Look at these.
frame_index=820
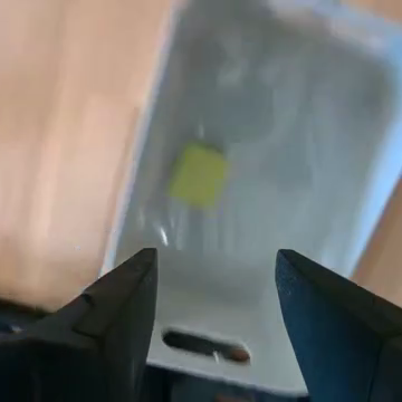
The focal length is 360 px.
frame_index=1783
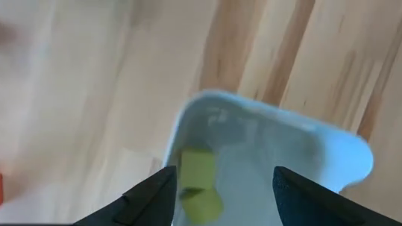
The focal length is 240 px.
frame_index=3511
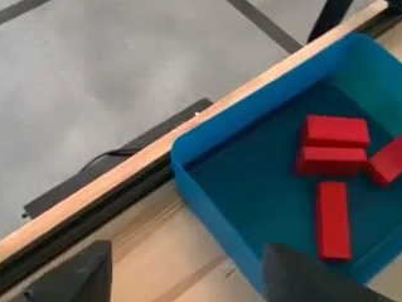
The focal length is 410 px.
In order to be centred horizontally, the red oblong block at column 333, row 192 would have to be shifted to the left.
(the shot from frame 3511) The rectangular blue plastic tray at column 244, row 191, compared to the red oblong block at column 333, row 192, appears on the left side in the image.
